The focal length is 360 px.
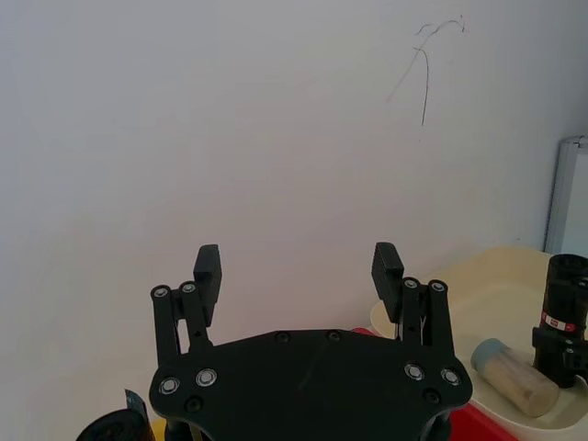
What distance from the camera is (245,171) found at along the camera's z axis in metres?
0.43

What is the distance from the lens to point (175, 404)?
95 millimetres

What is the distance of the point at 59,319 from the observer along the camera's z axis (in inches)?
14.50

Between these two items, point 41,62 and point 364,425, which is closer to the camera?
point 364,425

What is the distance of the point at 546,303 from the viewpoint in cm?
41.7

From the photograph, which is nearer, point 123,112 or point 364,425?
point 364,425

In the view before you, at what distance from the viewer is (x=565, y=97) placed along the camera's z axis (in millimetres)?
765

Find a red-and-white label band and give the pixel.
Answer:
[558,320]

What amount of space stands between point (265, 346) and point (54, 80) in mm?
332

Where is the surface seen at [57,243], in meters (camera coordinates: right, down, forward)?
(-0.231, 0.019, 0.350)

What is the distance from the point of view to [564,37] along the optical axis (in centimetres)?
70.3

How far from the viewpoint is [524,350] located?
505mm

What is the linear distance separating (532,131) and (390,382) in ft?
2.68

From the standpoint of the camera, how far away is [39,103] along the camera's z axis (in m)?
0.32

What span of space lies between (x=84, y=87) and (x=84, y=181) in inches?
3.41

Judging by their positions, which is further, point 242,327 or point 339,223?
point 339,223

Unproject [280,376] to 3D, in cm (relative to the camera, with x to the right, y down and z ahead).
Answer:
(-0.4, 4.2, 10.1)

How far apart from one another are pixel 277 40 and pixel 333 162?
167 millimetres
